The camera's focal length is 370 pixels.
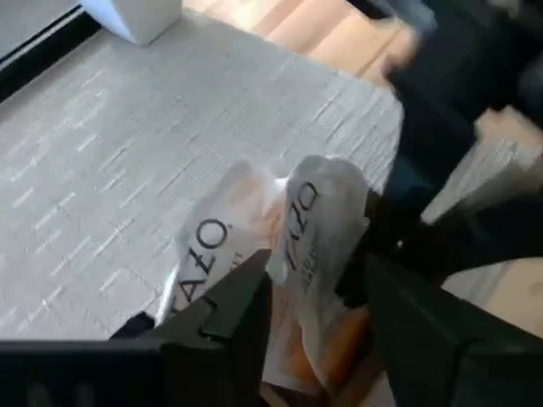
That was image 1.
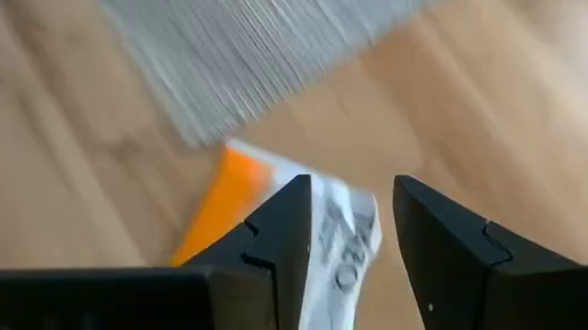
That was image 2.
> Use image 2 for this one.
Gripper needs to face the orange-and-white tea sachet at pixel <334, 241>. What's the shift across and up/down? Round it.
left: 1 centimeter / down: 5 centimeters
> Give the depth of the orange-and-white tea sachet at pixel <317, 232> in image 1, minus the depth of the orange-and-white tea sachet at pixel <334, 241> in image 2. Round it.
-3 centimeters
